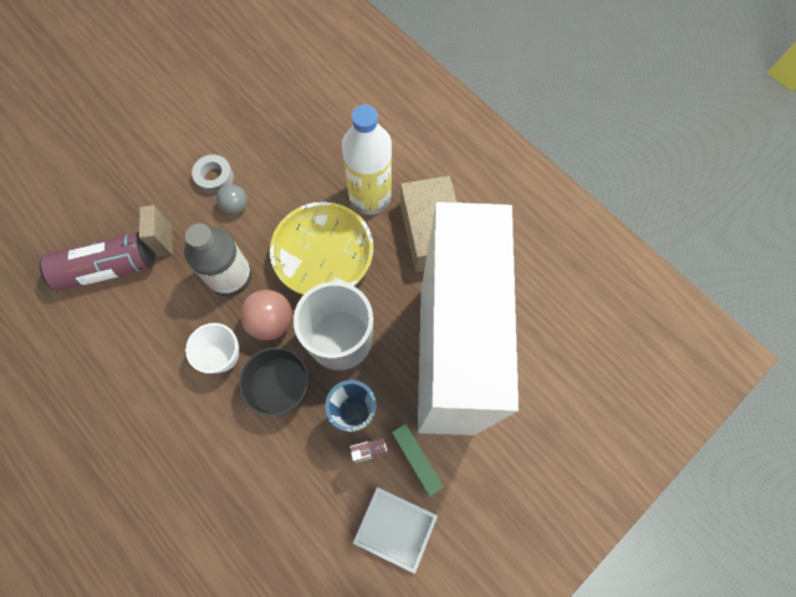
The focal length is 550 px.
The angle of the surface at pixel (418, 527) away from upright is 90°.
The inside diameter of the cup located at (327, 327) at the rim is 9 centimetres.
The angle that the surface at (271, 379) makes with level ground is 0°.
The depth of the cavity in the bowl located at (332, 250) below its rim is 3 centimetres.
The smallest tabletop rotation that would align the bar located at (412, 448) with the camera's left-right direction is 58°.
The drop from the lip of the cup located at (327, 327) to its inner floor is 10 centimetres.
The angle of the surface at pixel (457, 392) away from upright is 90°.
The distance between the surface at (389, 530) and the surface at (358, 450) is 12 centimetres.
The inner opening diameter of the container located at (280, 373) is 8 centimetres.
